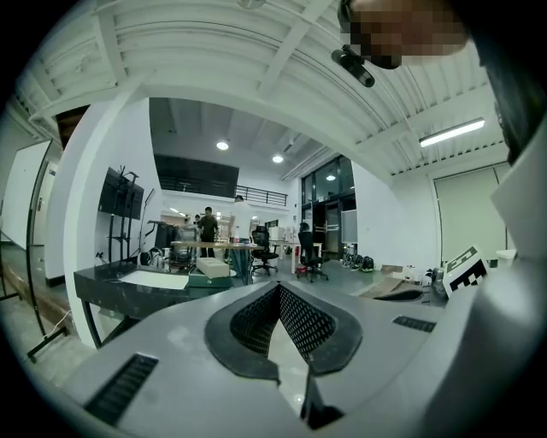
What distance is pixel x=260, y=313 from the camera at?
8 cm
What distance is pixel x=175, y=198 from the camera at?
511 cm
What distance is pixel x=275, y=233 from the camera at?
718 cm
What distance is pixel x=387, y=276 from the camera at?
235 cm
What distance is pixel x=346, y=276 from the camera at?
262 cm
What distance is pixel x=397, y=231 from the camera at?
269 cm
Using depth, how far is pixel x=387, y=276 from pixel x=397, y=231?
123 cm
